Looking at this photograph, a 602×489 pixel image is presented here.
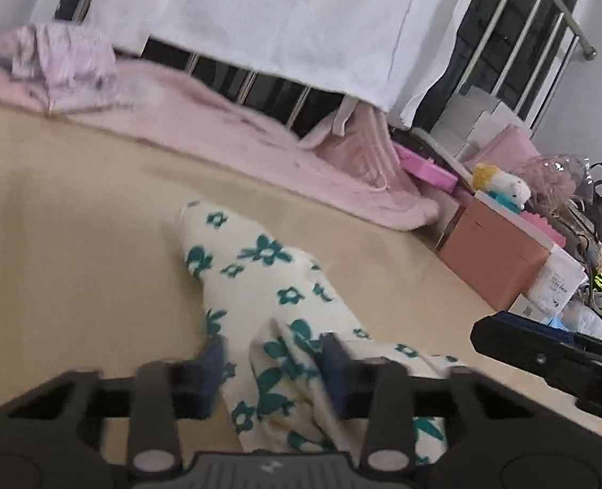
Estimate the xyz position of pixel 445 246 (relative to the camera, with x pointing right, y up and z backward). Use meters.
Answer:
(0.261, -0.004, -0.690)

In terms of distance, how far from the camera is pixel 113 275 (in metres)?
0.229

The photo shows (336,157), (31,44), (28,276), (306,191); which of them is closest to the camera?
(28,276)

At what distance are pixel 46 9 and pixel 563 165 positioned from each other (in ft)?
3.696

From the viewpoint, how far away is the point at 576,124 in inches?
41.85

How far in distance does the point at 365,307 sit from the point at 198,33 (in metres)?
0.599

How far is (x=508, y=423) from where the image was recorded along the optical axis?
65 mm

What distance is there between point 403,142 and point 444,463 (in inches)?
34.95

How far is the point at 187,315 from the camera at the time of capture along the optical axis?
23.3cm

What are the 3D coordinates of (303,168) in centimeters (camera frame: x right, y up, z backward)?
(0.6, 14.3, -74.8)

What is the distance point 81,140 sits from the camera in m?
0.386

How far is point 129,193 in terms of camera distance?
1.100ft

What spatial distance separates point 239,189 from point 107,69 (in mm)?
265

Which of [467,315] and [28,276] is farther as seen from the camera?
[467,315]

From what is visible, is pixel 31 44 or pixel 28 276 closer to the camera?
pixel 28 276

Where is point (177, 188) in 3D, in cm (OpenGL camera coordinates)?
(-12.7, 5.8, -39.7)

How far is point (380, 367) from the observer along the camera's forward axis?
0.321ft

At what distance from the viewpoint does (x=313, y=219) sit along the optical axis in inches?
20.81

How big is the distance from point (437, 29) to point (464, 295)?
0.627 m

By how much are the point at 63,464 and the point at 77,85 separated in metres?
0.513

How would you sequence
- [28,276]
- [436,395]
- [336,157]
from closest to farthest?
[436,395], [28,276], [336,157]

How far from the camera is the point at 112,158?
1.261 ft
